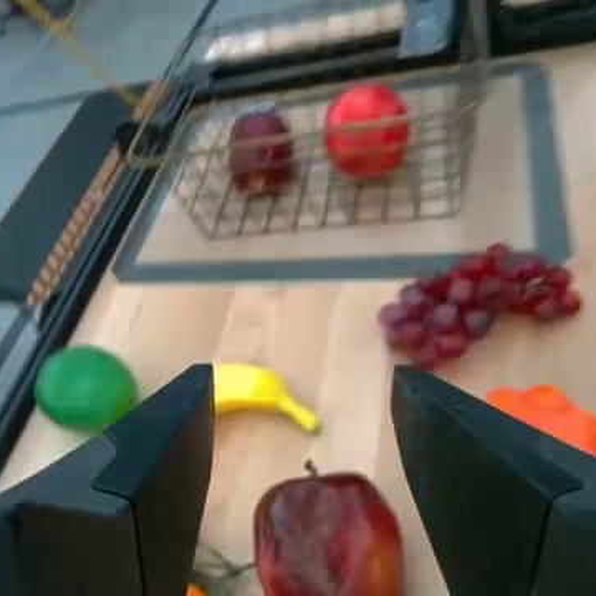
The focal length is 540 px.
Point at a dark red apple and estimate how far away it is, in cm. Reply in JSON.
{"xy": [260, 143], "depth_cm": 47.6}
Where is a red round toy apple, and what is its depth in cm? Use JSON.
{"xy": [368, 126], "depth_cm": 41.8}
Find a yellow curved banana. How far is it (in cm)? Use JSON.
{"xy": [250, 388], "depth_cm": 37.9}
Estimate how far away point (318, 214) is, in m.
0.509
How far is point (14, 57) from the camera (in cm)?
382.6
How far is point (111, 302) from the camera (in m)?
0.526
